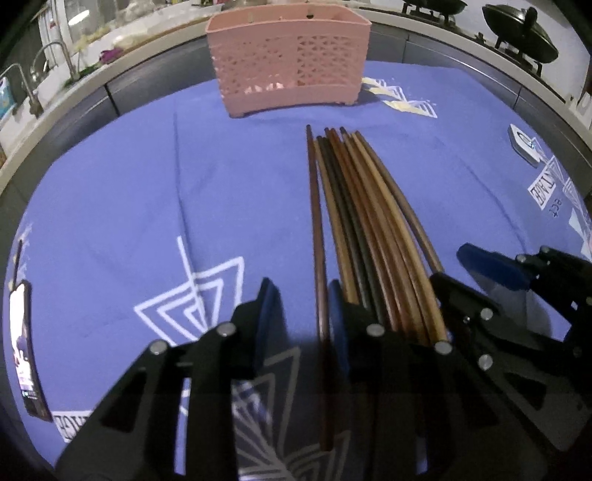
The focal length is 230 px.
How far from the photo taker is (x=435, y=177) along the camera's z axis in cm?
17.2

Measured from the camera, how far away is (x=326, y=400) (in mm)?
98

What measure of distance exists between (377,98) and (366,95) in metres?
0.015

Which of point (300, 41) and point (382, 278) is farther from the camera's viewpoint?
point (300, 41)

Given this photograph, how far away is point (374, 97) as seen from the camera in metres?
0.246

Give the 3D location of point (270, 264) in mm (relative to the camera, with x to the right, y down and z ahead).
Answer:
(-18, 18, 135)

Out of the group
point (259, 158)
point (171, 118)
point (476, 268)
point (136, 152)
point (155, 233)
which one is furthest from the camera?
point (171, 118)

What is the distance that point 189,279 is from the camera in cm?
12.8

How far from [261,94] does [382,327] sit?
0.230 metres

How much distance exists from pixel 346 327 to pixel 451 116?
321 mm

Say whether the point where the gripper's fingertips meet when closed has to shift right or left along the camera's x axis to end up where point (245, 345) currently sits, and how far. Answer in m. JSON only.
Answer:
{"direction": "left", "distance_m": 0.020}

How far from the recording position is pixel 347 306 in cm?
9.6

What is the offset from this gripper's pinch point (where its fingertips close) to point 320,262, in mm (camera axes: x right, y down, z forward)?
(12, -18, 4)

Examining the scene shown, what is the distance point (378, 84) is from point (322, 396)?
36.9 centimetres

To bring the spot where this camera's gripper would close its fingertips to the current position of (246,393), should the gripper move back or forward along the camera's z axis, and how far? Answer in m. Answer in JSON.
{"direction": "back", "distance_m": 0.032}

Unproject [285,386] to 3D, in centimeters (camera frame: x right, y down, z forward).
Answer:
(-0.8, 8.0, 10.2)

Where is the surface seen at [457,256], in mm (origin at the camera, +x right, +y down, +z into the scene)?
(113, 15, 135)

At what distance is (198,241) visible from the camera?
5.58 inches

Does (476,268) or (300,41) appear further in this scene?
(300,41)

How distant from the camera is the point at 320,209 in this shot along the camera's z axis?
0.153 meters

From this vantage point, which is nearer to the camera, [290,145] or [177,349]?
[177,349]

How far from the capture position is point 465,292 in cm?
10.0

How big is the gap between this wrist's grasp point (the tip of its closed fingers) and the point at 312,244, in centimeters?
3.2

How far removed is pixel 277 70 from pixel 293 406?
267 mm

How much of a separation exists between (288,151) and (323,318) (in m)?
0.135

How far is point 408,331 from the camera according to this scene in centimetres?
10.7

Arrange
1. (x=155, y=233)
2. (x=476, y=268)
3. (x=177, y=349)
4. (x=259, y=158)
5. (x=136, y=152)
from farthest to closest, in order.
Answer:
(x=136, y=152)
(x=259, y=158)
(x=155, y=233)
(x=476, y=268)
(x=177, y=349)
